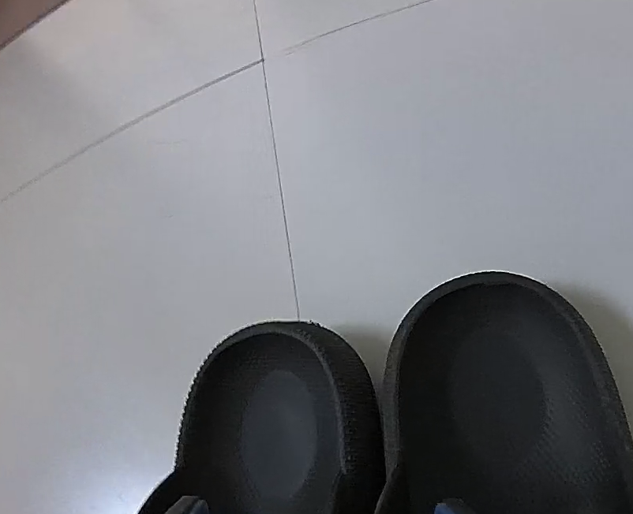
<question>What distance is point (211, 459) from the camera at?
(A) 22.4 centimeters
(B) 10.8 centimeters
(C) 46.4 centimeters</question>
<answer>A</answer>
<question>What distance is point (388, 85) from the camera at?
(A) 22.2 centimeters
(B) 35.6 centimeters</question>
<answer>B</answer>
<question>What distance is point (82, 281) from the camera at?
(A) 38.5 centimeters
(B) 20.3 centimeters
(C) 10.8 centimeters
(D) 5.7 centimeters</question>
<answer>A</answer>
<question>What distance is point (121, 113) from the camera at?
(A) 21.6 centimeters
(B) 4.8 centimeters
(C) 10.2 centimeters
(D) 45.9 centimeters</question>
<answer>D</answer>
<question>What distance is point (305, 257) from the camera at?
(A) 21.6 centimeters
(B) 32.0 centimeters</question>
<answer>B</answer>
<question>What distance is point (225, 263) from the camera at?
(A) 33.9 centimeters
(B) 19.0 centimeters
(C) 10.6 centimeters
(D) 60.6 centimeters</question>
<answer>A</answer>
